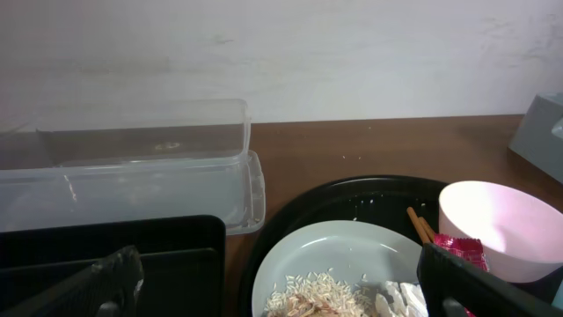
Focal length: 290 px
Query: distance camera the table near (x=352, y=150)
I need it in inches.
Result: It's roughly 20.7in from the lens.
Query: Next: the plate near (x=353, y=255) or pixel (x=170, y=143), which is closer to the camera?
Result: The plate near (x=353, y=255) is closest.
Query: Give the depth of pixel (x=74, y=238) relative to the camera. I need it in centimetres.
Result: Depth: 28.8cm.
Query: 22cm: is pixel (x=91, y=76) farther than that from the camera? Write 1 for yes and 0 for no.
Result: 1
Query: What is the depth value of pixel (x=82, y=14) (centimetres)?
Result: Close to 48.9cm.
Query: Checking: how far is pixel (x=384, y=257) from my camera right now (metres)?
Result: Approximately 0.302m.
